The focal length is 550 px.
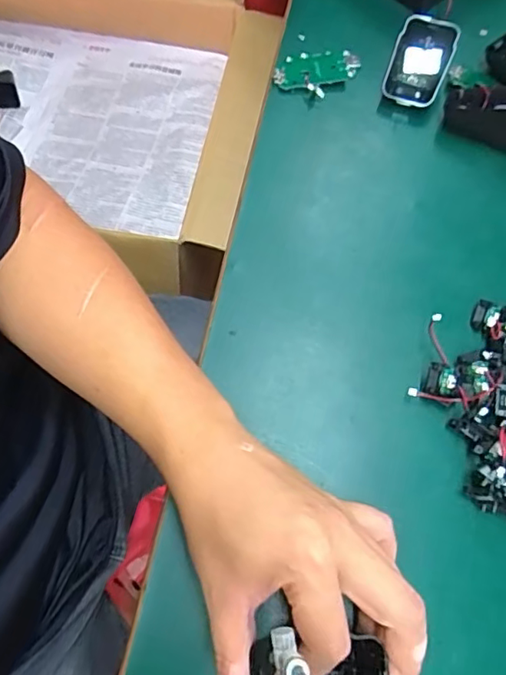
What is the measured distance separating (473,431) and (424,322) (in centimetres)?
8.2

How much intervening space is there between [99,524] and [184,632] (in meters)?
0.140

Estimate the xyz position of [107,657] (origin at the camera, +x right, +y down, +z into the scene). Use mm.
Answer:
(-127, 274, 487)

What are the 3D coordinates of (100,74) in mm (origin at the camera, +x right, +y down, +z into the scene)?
(-213, -369, 735)

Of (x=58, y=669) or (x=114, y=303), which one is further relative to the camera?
(x=58, y=669)

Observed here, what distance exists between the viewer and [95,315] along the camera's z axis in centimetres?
34.5

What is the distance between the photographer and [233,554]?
29.3 centimetres

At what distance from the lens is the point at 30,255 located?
0.349m

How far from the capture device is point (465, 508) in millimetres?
365

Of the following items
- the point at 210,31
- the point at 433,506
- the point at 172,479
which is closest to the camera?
the point at 172,479

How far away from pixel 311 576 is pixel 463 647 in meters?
0.126

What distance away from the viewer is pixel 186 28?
702 mm

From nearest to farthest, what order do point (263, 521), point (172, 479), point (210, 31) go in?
1. point (263, 521)
2. point (172, 479)
3. point (210, 31)

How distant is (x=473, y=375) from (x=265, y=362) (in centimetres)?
13.8

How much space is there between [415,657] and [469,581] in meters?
0.083

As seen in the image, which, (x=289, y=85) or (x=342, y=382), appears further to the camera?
(x=289, y=85)

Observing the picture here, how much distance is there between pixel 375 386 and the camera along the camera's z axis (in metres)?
0.392

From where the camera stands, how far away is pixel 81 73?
73.4 centimetres

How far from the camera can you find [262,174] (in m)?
0.445

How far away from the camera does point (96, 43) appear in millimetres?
734

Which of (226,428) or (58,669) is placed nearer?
(226,428)

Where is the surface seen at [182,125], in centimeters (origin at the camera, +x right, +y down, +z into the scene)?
(-9.5, -28.5, 71.6)

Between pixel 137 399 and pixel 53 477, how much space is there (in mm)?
133
